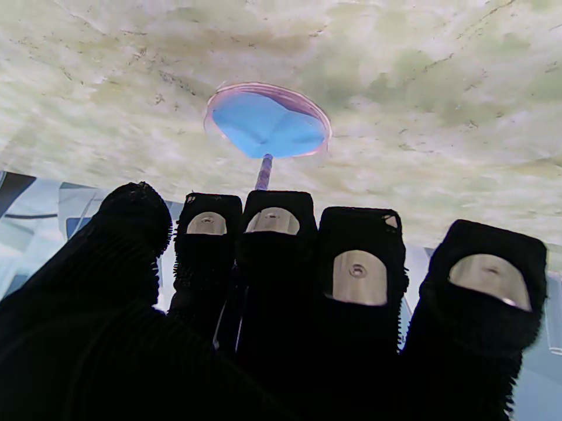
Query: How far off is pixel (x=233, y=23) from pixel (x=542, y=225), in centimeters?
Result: 28.3 centimeters.
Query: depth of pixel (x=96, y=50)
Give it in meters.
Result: 0.177 meters.
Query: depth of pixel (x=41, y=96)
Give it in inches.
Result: 9.1 inches.
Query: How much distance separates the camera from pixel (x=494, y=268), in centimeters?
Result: 6.7 centimeters.
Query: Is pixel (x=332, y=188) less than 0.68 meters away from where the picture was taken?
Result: Yep.
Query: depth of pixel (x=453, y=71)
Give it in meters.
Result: 0.147 meters.
